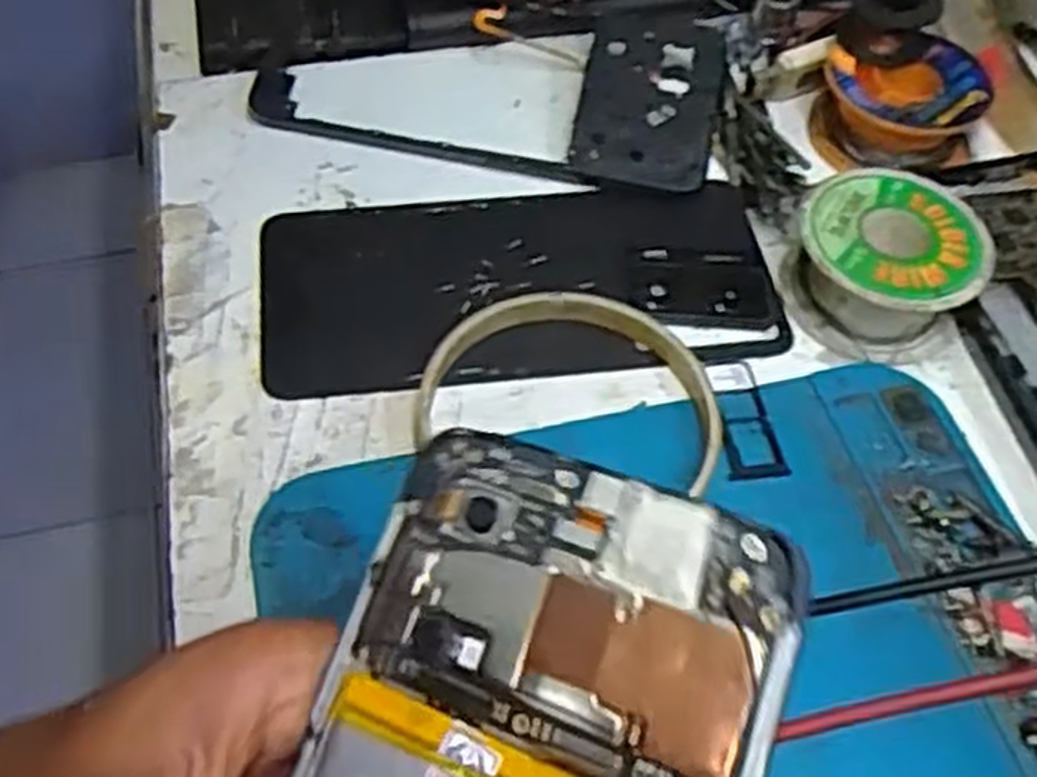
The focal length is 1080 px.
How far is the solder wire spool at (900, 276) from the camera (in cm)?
32.8
